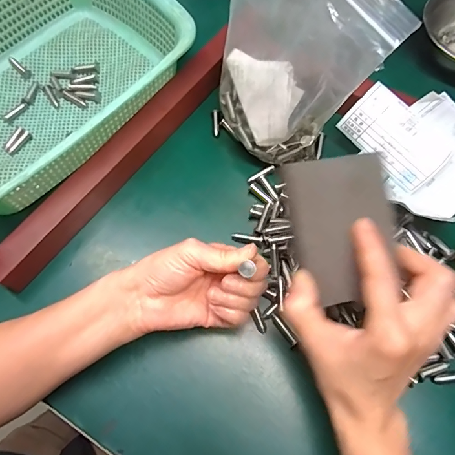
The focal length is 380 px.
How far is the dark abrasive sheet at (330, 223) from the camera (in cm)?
25.5
